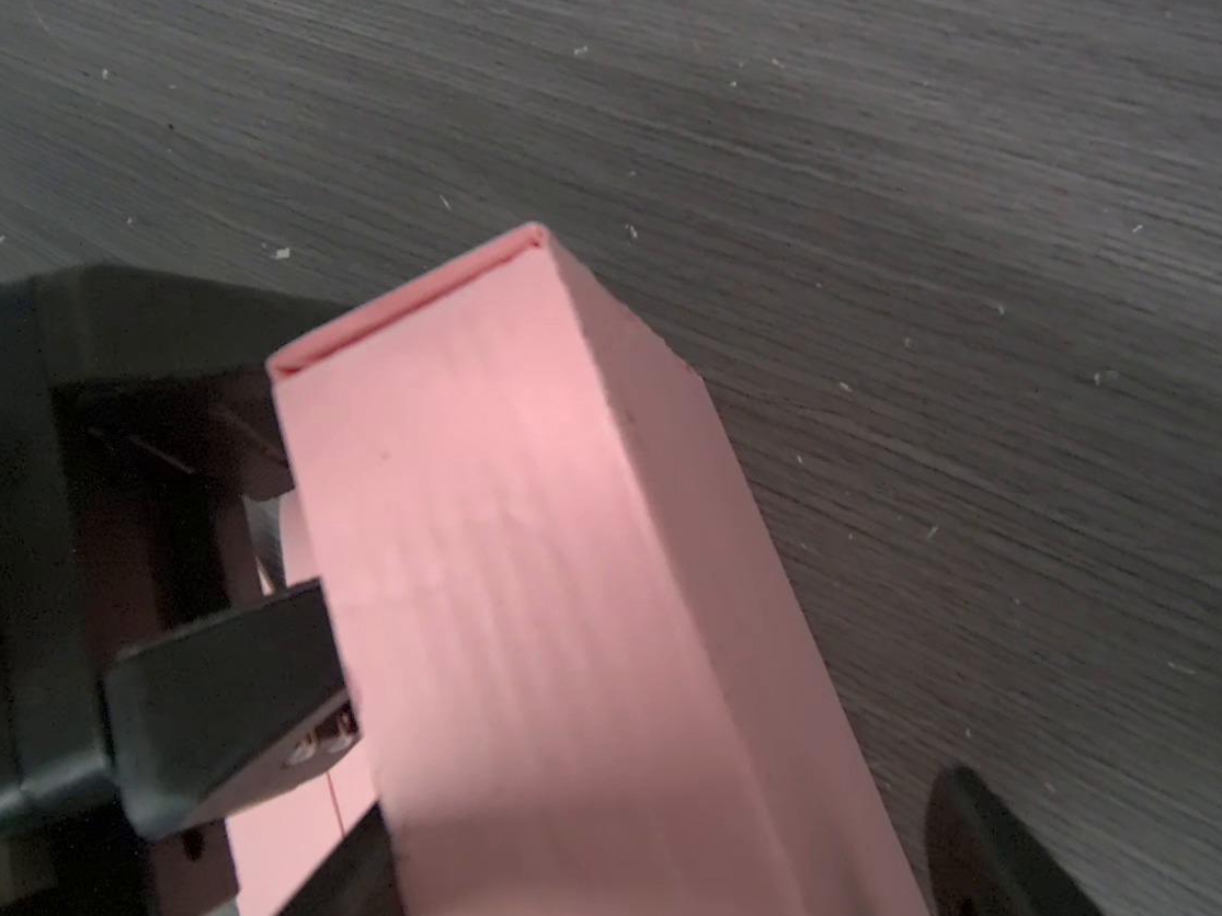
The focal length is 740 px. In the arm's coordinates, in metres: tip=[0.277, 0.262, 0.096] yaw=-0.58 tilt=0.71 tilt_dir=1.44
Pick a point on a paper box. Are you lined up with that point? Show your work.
Paper box: pixel (571, 632)
Spot straight below the gripper: (678, 806)
Gap right in the image: about -0.008 m
Gap up in the image: about 0.022 m
Image right, in the arm's axes = (cos(yaw), sin(yaw)) = (cos(-0.58), sin(-0.58)) = (0.836, -0.548)
Image up, in the arm's axes = (-sin(yaw), cos(yaw)) = (0.548, 0.836)
Move = gap right * image right + gap up * image up = -0.008 * (0.836, -0.548) + 0.022 * (0.548, 0.836) = (0.005, 0.023) m
New position = tip + move = (0.277, 0.262) + (0.005, 0.023) = (0.282, 0.285) m
Length of the move = sqrt(0.005^2 + 0.023^2) = 0.024 m
Lined up (within 0.02 m)? 0.024 >= 0.02, so no
